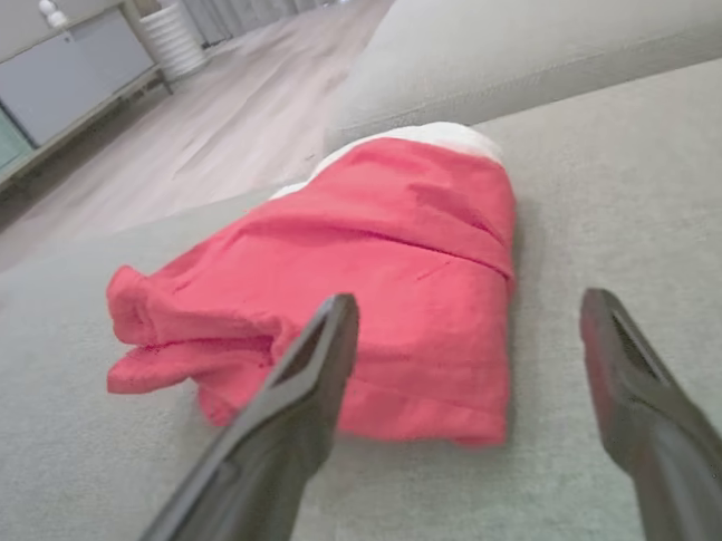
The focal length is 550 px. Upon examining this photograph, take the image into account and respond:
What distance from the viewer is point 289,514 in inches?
3.02

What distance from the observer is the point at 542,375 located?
19.7cm

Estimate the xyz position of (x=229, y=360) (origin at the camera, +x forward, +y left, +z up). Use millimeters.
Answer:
(219, 48, -34)

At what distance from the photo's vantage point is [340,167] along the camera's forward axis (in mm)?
279

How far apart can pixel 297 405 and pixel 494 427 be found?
0.365ft

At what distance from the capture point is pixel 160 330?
0.766 ft

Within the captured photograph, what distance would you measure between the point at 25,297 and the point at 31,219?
2.054 m

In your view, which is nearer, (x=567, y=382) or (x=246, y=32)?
(x=567, y=382)

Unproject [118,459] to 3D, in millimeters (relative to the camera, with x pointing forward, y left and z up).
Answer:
(272, 109, -86)

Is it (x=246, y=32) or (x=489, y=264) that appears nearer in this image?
(x=489, y=264)

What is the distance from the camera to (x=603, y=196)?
260mm

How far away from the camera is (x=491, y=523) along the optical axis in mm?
169

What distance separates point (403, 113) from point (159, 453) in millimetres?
463

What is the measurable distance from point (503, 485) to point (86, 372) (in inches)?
10.37

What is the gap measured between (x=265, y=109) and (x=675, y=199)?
213.5 centimetres

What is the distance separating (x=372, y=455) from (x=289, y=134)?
1761mm

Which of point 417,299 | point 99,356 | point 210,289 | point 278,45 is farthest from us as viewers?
point 278,45

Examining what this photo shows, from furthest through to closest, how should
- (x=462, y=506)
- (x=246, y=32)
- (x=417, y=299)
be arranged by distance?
(x=246, y=32), (x=417, y=299), (x=462, y=506)

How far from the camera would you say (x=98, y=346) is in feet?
1.192

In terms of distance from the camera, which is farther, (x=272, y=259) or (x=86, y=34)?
(x=86, y=34)

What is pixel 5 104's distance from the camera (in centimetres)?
236.8

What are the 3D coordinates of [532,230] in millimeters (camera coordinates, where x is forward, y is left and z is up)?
(263, -85, 20)

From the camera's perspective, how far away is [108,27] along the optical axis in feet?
9.623
